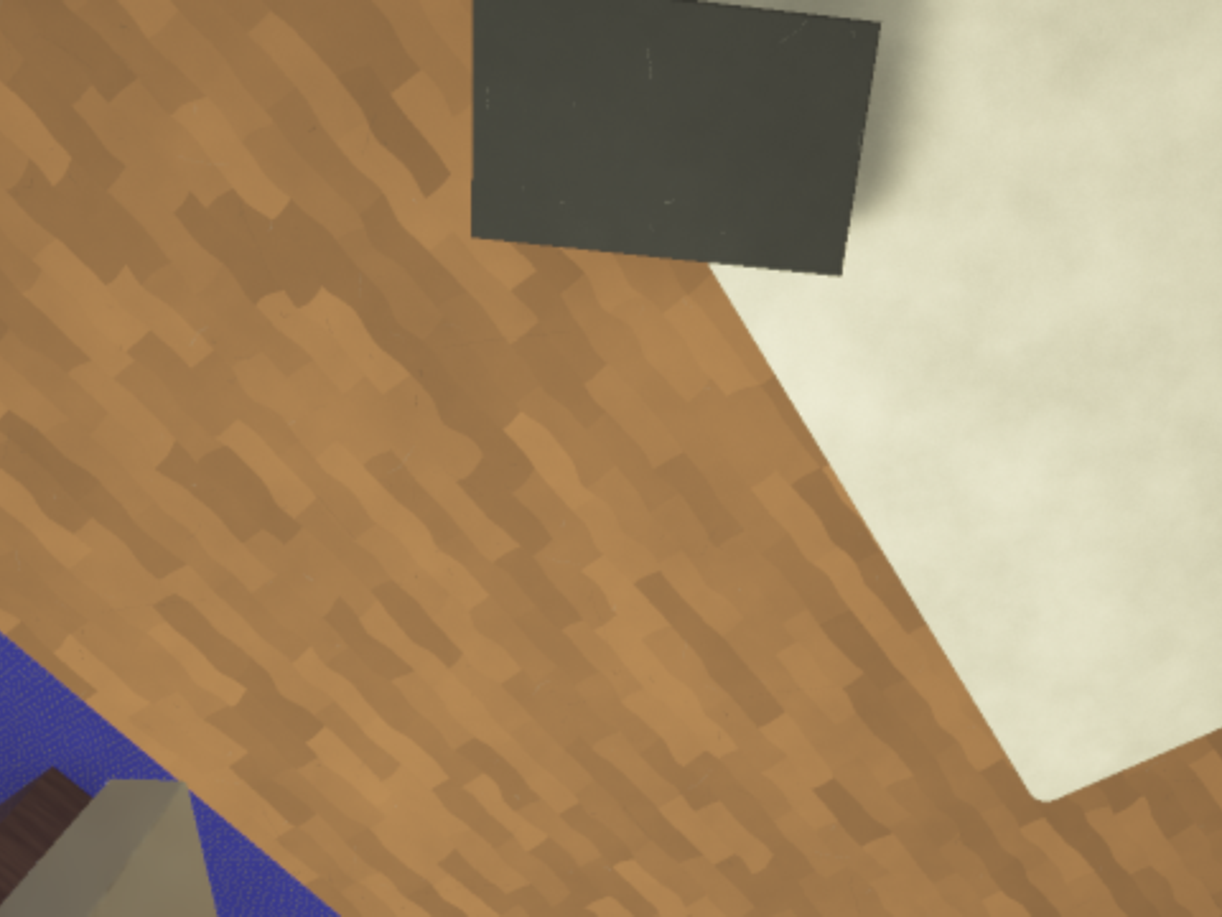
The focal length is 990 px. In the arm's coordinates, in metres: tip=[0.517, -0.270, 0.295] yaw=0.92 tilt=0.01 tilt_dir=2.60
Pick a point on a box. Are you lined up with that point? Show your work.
Box: pixel (670, 128)
Spot straight below the gripper: (727, 258)
Gap right in the image: about -0.020 m
Gap up in the image: about 0.049 m
Image right, in the arm's axes = (cos(yaw), sin(yaw)) = (cos(0.92), sin(0.92)) = (0.606, 0.796)
Image up, in the arm's axes = (-sin(yaw), cos(yaw)) = (-0.796, 0.606)
Move = gap right * image right + gap up * image up = -0.020 * (0.606, 0.796) + 0.049 * (-0.796, 0.606) = (-0.051, 0.014) m
Target = tip + move = (0.517, -0.270) + (-0.051, 0.014) = (0.466, -0.256) m
Distance to move = sqrt((-0.051)^2 + 0.014^2) = 0.053 m
Lined up (within 0.02 m)? 0.053 >= 0.02, so no
